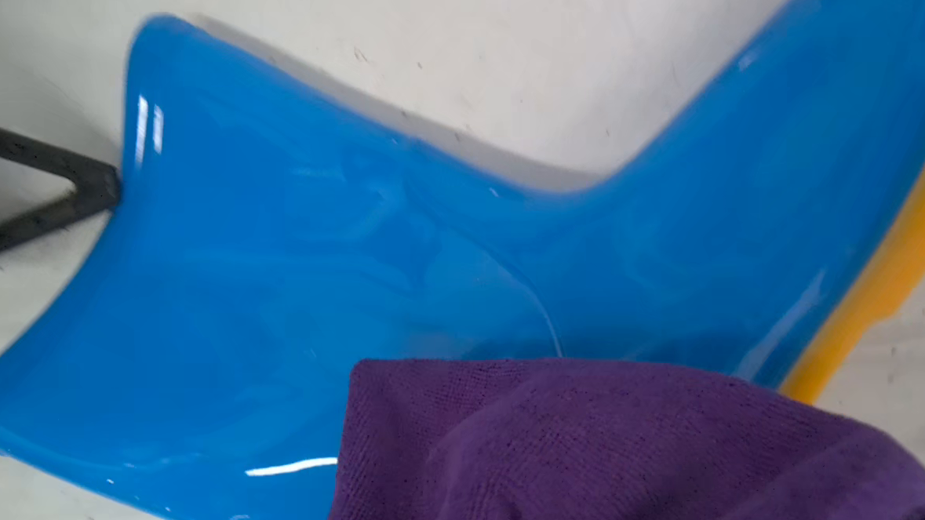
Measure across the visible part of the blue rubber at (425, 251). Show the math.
Physical size: about 30.7 cm
Edges: (37, 322), (923, 161)
Size in pixels = sqrt((923 - 37)^2 + (322 - 161)^2) = 901 px
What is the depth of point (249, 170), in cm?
21.3
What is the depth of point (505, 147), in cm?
22.1
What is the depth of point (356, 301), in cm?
20.9
